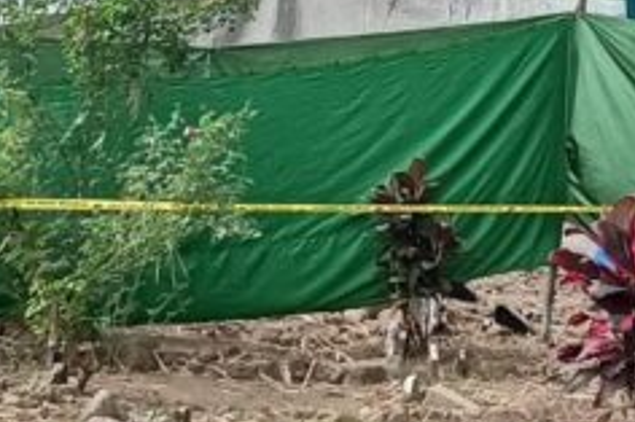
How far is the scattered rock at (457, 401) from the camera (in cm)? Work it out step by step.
Edges: (426, 391), (482, 408)
Actual size: about 24.7 cm
Size in pixels = sqrt((482 - 426)^2 + (408 - 391)^2) = 59 px
Focal length: about 1800 px
Depth = focal length * actual size / size in pixels = 1800 * 24.7 / 59 = 753.6 cm
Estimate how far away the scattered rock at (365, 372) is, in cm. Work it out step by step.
Edges: (339, 373), (393, 371)
Actual size: about 24.7 cm
Size in pixels = sqrt((393 - 339)^2 + (373 - 371)^2) = 54 px
Depth = focal length * actual size / size in pixels = 1800 * 24.7 / 54 = 823.3 cm
